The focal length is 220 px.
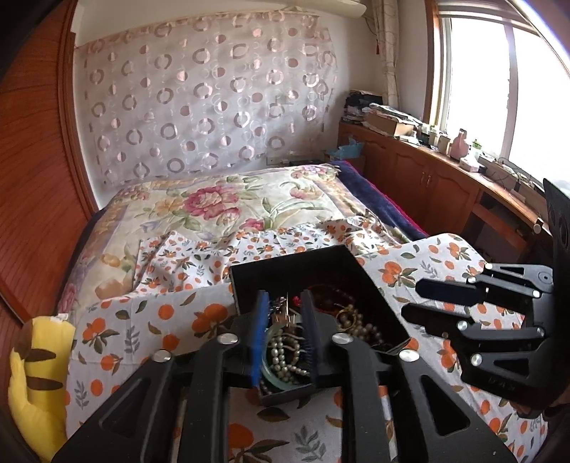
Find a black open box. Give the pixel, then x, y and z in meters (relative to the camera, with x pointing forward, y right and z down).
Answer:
(303, 265), at (0.229, 0.020, 0.025)

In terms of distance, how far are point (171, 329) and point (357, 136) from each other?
80.36 inches

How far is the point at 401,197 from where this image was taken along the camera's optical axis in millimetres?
1465

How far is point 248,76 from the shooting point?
1.422 metres

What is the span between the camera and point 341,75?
5.280 feet

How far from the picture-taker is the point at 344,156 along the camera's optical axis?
5.491 ft

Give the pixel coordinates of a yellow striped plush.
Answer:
(39, 360)

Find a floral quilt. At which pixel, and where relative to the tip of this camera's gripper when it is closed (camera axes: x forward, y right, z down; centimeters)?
(214, 203), offset (82.9, -32.2, -21.3)

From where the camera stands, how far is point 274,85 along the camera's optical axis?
5.037 feet

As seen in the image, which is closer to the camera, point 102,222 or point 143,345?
point 143,345

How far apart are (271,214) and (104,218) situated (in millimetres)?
815

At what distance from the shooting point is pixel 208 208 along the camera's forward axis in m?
0.926

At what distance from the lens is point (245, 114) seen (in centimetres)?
164.0

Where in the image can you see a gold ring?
(346, 315)

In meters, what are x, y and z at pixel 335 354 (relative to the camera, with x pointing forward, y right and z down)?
(0.073, 0.019, 0.042)

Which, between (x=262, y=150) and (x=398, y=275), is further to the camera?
(x=262, y=150)

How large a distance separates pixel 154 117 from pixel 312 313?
1.984m

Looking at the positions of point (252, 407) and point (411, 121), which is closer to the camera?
point (252, 407)

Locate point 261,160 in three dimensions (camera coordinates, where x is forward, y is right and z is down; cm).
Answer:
(195.4, -21.9, -77.5)

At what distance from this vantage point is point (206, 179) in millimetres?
1169
